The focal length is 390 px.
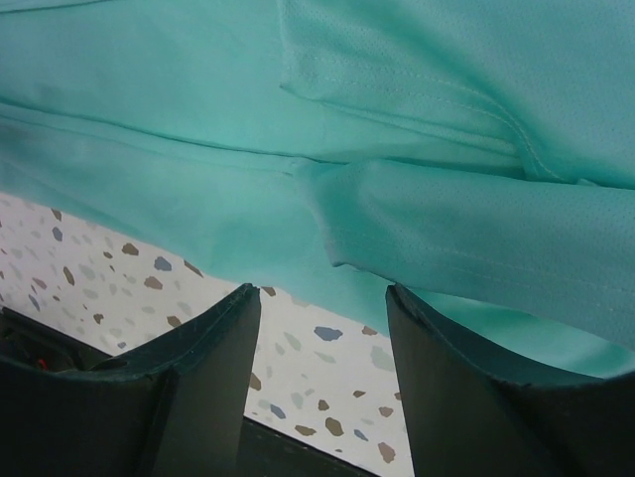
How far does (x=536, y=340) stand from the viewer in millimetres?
172

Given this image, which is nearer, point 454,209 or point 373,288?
point 454,209

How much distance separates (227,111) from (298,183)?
52mm

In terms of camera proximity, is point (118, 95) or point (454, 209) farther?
point (118, 95)

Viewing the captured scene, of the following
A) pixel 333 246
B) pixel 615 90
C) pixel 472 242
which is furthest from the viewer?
pixel 333 246

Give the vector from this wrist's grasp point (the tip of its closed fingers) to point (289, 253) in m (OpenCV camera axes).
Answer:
(-0.019, -0.013, 0.070)

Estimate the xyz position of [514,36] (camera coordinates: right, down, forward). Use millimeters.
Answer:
(61, -67, 125)

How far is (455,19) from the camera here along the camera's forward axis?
13.0 centimetres

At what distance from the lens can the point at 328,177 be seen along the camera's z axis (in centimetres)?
18.0

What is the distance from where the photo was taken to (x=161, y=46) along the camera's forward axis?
0.20m

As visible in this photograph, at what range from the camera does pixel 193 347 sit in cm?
8.5

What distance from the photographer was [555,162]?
13.6 cm

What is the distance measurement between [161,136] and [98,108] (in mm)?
50

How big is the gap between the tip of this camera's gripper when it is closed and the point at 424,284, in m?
0.04

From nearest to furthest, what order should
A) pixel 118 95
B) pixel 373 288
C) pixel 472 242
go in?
pixel 472 242 → pixel 373 288 → pixel 118 95

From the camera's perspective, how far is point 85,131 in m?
0.25

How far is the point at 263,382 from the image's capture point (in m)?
0.30

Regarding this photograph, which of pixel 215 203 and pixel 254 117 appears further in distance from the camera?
pixel 215 203

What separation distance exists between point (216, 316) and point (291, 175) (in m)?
0.11

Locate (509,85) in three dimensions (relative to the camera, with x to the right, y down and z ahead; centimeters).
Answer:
(6.2, -5.3, 13.0)

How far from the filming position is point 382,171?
165 mm

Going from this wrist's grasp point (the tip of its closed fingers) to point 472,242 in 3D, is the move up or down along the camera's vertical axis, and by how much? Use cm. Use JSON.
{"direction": "up", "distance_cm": 1.9}

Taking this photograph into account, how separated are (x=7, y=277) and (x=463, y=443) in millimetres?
505

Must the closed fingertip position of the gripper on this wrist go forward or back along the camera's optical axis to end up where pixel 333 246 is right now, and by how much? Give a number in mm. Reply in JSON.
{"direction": "forward", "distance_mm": 28}

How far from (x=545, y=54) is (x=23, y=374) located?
5.92 inches

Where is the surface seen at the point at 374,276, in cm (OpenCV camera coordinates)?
(2.5, 1.7, 20.2)
